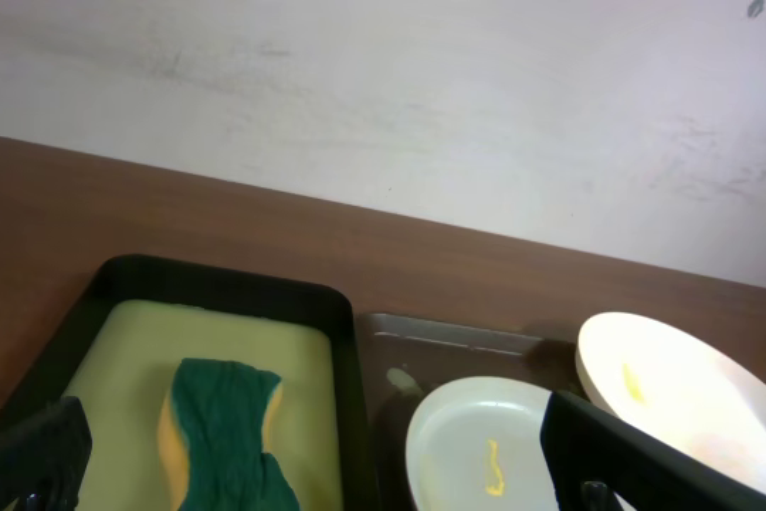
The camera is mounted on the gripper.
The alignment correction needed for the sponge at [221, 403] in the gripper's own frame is 5 cm left and 12 cm down.
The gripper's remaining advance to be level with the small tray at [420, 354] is 24 cm.
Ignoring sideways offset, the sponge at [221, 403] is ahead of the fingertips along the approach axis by 13 cm.
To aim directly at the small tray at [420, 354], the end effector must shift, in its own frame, down.
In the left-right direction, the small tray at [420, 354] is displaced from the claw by 9 cm right.
